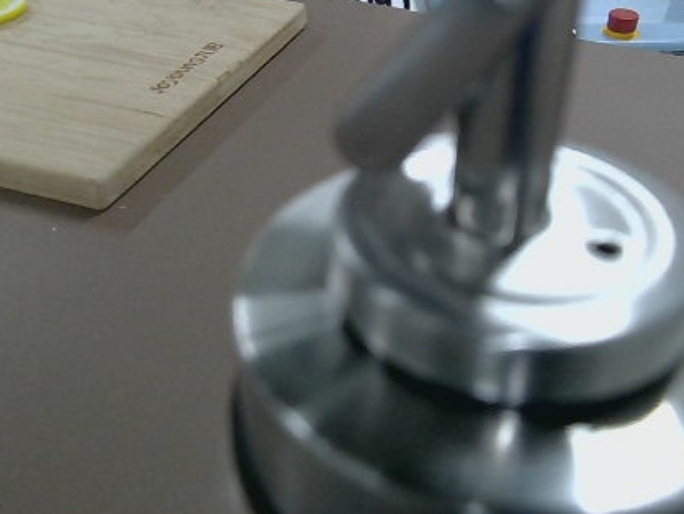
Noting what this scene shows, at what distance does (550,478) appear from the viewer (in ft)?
0.502

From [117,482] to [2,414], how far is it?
2.05 inches

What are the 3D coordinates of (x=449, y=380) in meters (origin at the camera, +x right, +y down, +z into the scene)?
(0.023, 0.026, 0.159)

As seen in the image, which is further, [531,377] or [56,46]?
[56,46]

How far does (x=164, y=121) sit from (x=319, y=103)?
9.4 cm

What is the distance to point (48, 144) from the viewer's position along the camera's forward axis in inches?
14.73

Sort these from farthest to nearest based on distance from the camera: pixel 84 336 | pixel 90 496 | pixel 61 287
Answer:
pixel 61 287
pixel 84 336
pixel 90 496

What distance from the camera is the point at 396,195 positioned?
0.564 ft

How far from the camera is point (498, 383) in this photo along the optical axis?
0.506ft

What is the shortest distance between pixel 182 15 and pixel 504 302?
0.409 meters

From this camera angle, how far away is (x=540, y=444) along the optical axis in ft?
0.515

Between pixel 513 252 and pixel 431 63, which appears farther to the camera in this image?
pixel 513 252

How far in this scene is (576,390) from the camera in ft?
0.503

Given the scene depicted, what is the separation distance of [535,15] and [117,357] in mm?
217

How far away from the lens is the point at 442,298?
0.512ft

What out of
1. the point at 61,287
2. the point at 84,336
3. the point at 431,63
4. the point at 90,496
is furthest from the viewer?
the point at 61,287

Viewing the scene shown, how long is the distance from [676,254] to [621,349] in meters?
0.029

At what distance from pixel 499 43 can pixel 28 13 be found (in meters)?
0.459

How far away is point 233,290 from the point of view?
1.026 feet

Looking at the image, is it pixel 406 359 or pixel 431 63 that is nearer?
pixel 431 63

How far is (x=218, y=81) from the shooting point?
42.8 centimetres

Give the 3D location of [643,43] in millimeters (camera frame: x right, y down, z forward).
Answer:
(283, -201, 681)

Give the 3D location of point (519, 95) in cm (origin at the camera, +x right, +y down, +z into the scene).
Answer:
(3.2, -2.9, 13.3)
